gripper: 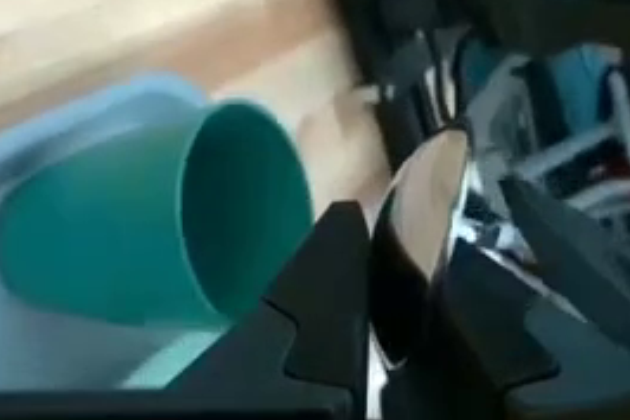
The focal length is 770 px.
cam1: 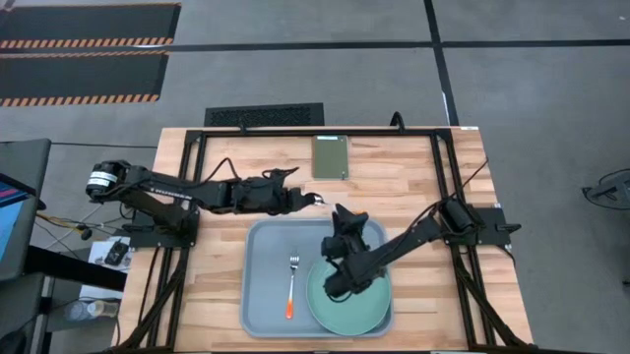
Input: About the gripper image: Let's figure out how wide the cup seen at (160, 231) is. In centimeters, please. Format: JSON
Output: {"result_cm": 7.1}
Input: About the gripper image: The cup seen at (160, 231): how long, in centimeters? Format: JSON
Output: {"result_cm": 12.0}
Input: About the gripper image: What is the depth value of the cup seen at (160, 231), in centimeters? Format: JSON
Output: {"result_cm": 24.1}
